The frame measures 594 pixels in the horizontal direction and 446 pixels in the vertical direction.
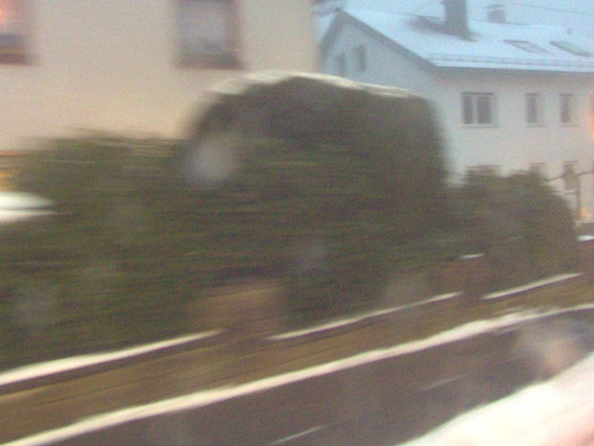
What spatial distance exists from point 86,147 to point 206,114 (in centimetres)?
415

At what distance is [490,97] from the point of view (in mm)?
25924

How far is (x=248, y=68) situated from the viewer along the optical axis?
10.8 meters

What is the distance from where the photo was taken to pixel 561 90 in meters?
27.0

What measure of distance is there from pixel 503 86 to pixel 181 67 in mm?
18436

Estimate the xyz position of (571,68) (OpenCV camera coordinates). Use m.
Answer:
(11.20, -6.12, 26.51)

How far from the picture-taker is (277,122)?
5.44m

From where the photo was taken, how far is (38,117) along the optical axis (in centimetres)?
903

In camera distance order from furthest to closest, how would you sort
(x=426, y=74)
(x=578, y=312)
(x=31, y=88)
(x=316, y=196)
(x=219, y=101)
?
(x=426, y=74) → (x=31, y=88) → (x=578, y=312) → (x=219, y=101) → (x=316, y=196)

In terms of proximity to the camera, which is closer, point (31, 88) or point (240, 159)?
point (240, 159)

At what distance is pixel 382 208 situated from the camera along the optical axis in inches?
235

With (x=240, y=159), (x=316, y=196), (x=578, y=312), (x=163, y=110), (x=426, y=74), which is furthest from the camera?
(x=426, y=74)

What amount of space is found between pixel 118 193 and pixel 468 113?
2571 centimetres

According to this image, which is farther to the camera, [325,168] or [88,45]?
[325,168]

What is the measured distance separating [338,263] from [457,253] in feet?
6.90

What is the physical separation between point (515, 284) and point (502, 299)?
0.58 metres

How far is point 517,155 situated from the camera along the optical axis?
84.4 feet

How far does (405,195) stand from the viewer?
6.12m

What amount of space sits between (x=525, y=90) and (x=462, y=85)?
3.34 m

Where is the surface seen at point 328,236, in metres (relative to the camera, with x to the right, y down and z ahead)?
(0.26, 0.11, 5.42)

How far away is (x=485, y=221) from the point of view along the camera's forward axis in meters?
7.39

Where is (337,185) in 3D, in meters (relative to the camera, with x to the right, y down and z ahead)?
(0.35, -0.32, 5.50)

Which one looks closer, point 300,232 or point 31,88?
point 300,232
